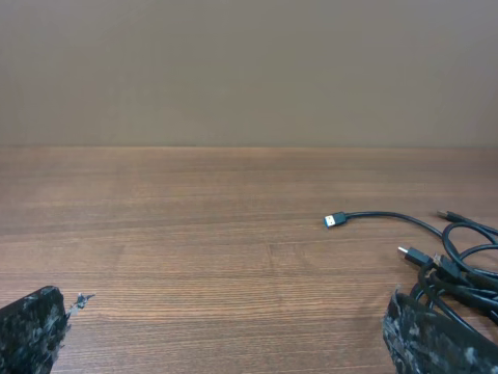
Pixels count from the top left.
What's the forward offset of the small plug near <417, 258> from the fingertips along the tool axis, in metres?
0.219 m
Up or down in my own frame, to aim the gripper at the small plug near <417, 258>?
down
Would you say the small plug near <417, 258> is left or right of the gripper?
right
